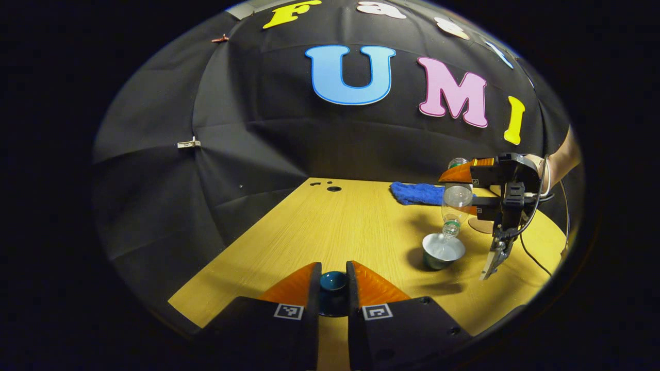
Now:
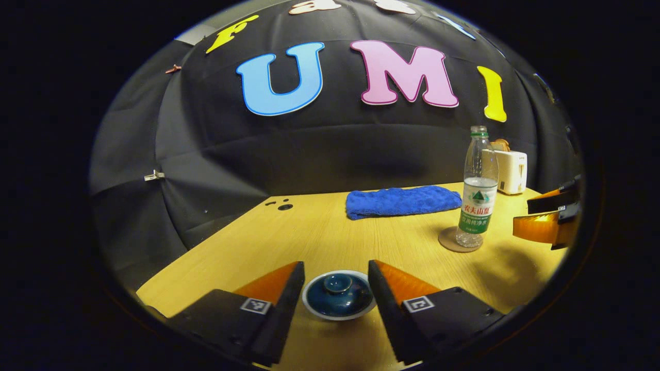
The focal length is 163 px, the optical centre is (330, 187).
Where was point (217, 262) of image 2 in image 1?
[297, 237]
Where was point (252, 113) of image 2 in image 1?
[320, 98]
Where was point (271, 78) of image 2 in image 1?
[343, 69]
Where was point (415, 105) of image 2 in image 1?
[456, 121]
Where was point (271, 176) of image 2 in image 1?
[321, 159]
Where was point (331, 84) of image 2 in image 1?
[396, 89]
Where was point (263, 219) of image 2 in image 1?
[320, 198]
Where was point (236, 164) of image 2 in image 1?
[285, 142]
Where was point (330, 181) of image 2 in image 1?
[376, 171]
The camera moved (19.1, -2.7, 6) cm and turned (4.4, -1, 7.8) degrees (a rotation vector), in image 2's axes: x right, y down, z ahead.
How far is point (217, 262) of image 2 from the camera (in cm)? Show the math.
Match in image 1: (297, 237)
Lens distortion: too large to triangulate
Estimated depth ≈ 25.0 cm
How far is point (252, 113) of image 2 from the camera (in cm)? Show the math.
Match in image 1: (320, 98)
Lens distortion: too large to triangulate
Estimated depth ≈ 48.5 cm
